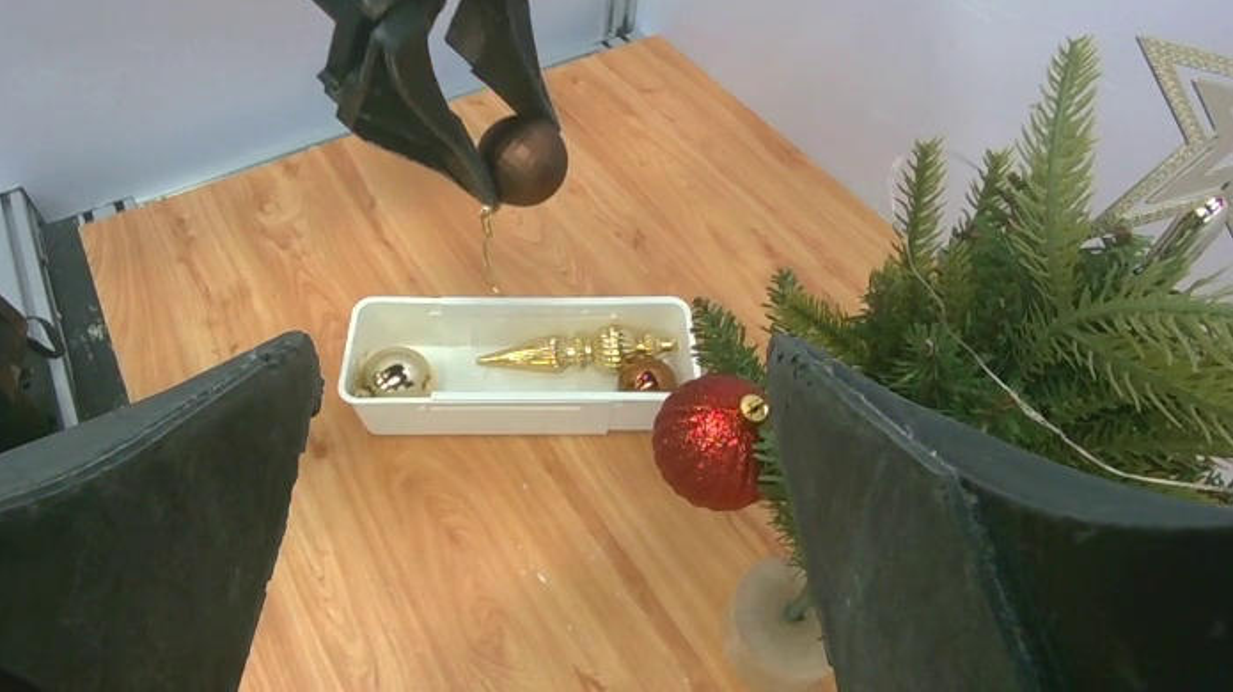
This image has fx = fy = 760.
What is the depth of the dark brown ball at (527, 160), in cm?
38.0
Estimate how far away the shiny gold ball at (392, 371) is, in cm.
58.4
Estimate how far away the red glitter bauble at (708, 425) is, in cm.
31.2
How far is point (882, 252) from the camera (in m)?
0.762
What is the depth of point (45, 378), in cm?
59.2
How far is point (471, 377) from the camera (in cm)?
63.4
